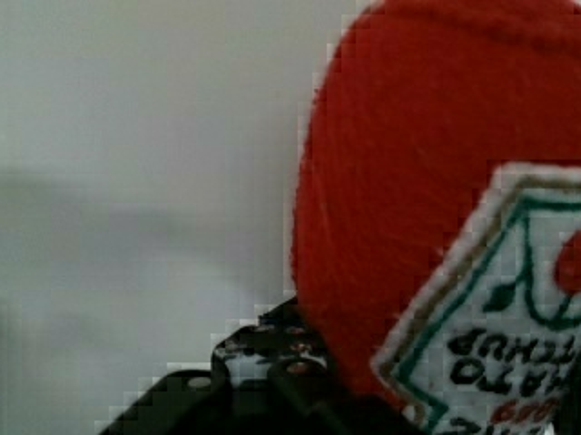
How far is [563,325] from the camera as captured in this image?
10.3 cm

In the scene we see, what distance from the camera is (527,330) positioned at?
0.335 feet

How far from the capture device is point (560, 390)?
11.3 cm

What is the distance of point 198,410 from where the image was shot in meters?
0.094

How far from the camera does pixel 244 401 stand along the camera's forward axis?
10.6 cm

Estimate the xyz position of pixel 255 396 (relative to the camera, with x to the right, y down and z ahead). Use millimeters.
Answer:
(-7, 34, 107)

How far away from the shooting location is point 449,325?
101mm

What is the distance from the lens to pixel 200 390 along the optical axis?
9.9 cm

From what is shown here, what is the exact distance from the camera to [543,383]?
0.109 metres

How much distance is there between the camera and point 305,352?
0.115m
